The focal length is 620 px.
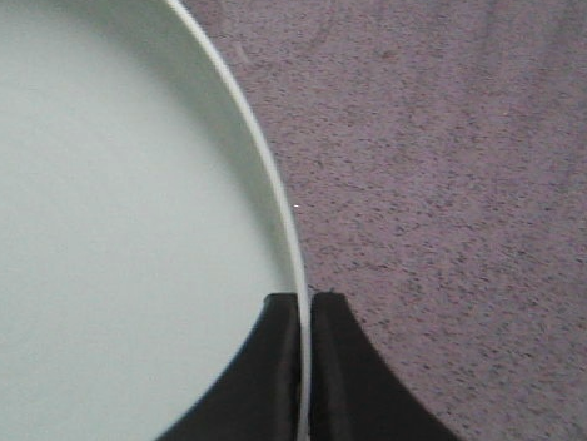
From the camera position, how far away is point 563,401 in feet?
1.069

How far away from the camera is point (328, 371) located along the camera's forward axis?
89 mm

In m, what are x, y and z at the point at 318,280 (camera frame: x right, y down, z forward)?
(0.015, 0.036, 0.375)

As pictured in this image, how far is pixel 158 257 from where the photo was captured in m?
0.145

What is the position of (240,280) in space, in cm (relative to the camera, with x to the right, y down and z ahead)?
(-1.2, 1.3, 13.9)

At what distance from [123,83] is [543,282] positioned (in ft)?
1.040

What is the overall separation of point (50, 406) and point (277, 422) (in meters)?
0.098

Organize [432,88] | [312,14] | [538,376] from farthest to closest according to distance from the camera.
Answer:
[312,14], [432,88], [538,376]

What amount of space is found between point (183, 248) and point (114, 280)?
1.9cm

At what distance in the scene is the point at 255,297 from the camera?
13.8cm

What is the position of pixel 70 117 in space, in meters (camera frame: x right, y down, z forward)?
(-0.053, -0.025, 0.147)

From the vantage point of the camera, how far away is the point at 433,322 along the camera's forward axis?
35.7 centimetres

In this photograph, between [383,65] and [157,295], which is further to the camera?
[383,65]

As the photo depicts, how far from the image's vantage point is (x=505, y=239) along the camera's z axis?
408 mm

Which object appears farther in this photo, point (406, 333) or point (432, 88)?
point (432, 88)

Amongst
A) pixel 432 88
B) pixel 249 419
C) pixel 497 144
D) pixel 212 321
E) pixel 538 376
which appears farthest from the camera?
pixel 432 88

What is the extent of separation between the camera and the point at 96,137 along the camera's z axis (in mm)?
146

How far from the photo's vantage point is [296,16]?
624mm

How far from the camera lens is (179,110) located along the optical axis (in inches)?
5.50

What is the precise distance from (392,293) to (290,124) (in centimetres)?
17.9

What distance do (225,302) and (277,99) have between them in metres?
0.391

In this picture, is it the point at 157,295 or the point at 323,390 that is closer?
the point at 323,390

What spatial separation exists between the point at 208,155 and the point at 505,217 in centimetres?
32.9
